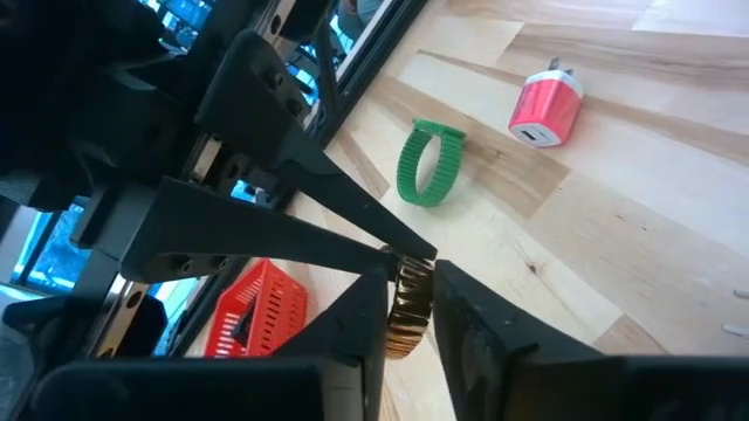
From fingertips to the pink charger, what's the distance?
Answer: Roughly 0.15 meters.
